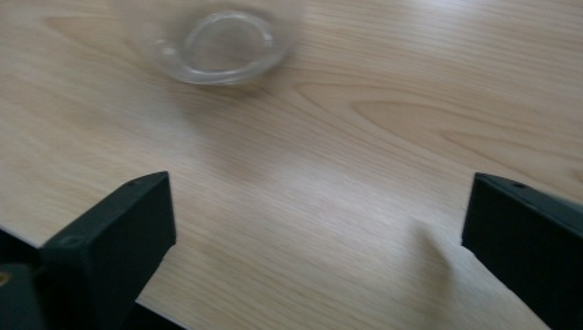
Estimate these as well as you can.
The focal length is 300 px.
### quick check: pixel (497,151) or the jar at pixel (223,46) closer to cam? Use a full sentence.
In the comparison between pixel (497,151) and the jar at pixel (223,46), the closer to the camera is pixel (497,151).

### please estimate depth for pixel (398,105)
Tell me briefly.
The depth of pixel (398,105) is 13.5 cm.

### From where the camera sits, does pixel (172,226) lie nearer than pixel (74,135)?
Yes.

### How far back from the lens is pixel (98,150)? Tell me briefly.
The depth of pixel (98,150) is 13.0 cm.

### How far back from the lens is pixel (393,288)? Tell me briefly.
In camera coordinates, pixel (393,288) has a depth of 10.0 cm.

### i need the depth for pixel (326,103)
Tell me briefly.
The distance between the lens and pixel (326,103) is 13.7 cm.

